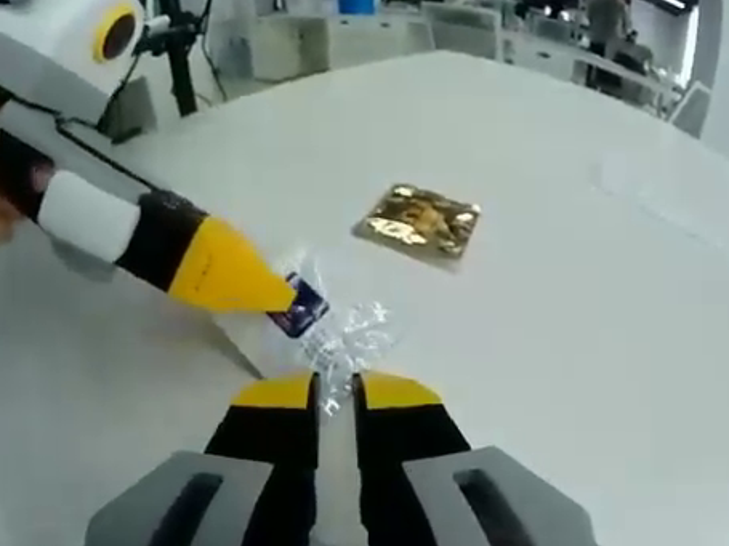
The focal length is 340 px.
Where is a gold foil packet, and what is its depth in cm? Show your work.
Location: (417, 221)
Edges: (375, 206), (470, 235)
Size in pixels = sqrt((470 - 375)^2 + (235 - 206)^2) = 99 px
Actual size: about 6.3 cm
Distance = focal length * actual size / size in pixels = 340 * 6.3 / 99 = 21.6 cm
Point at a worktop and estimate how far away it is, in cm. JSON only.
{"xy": [600, 305], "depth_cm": 14.2}
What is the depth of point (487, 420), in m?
0.105
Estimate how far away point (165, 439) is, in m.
0.100
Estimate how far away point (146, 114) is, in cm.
160.0
